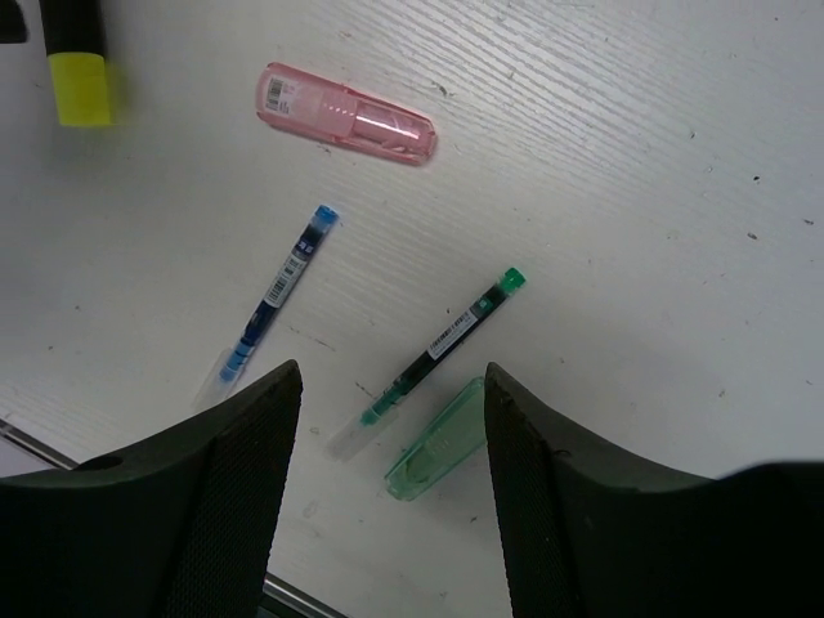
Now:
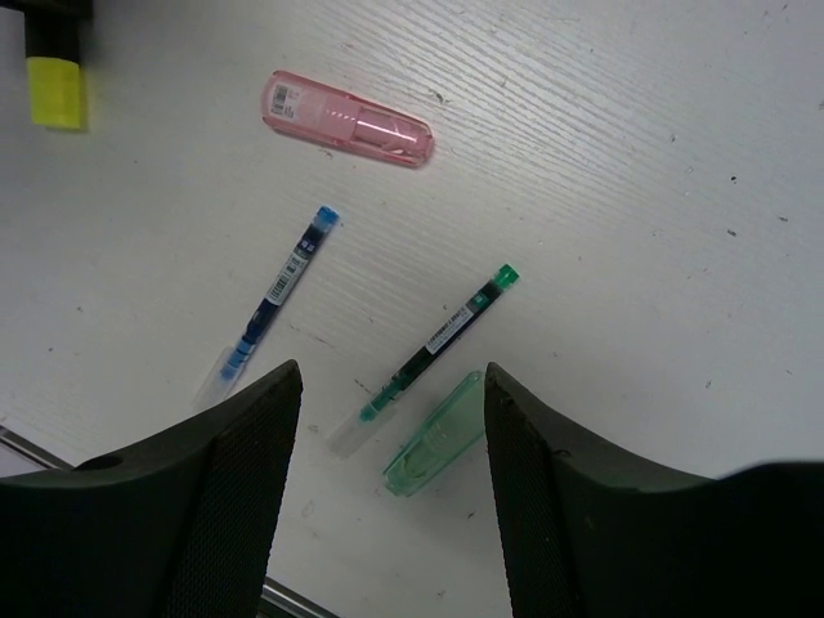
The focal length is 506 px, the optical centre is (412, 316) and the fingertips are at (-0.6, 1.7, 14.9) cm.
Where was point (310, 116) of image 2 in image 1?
[306, 112]
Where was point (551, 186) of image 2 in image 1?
[561, 185]
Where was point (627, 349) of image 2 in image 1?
[638, 355]
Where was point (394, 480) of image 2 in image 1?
[396, 485]
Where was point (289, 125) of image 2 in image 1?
[284, 121]
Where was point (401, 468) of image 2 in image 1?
[402, 472]
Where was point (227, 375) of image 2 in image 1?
[226, 377]
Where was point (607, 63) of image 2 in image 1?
[622, 53]
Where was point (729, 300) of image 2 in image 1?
[747, 307]
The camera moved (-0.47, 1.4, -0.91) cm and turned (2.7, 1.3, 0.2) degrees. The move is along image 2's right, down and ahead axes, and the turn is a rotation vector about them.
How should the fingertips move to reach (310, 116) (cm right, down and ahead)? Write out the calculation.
Match in image 1: (306, 112)
Lens distortion: small
Without the rotation = (306, 112) rotated by (-2.7, -1.3, -0.2) degrees = (295, 139)
Shift in y = 139 - 116 = 23 px
Pixels from centre = 139 - 316 = -177 px
Depth = (focal length · move down - pixels from centre · move ahead) / shift = (506 · 1.4 - (-177) · (-0.91)) / 23 = (708.4 - 161.07) / 23 = 547.33 / 23 = 23.8 cm
Right of the camera = (x - centre x) · depth / focal length = (310 - 412) · 23.8 / 506 = -4.8 cm
Down from the camera = (y - centre y) · depth / focal length = (116 - 316) · 23.8 / 506 = -9.4 cm
Offset = (right, down, depth) - fingertips = (-4.8, -9.4, 23.8) - (-0.6, 1.7, 14.9) = (-4.2, -11.1, 8.9) cm
If I closed now, would that point be between the fingertips? no
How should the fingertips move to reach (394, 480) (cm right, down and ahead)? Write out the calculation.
Match in image 1: (396, 485)
Lens distortion: small
Without the rotation = (396, 485) rotated by (-2.7, -1.3, -0.2) degrees = (385, 512)
Shift in y = 512 - 480 = 32 px
Pixels from centre = 512 - 316 = 196 px
Depth = (focal length · move down - pixels from centre · move ahead) / shift = (506 · 1.4 - 196 · (-0.91)) / 32 = (708.4 - (-178.36)) / 32 = 886.76 / 32 = 27.7 cm
Right of the camera = (x - centre x) · depth / focal length = (394 - 412) · 27.7 / 506 = -1.0 cm
Down from the camera = (y - centre y) · depth / focal length = (480 - 316) · 27.7 / 506 = 9.0 cm
Offset = (right, down, depth) - fingertips = (-1.0, 9.0, 27.7) - (-0.6, 1.7, 14.9) = (-0.4, 7.3, 12.8) cm
If I closed now, would that point be between the fingertips? no
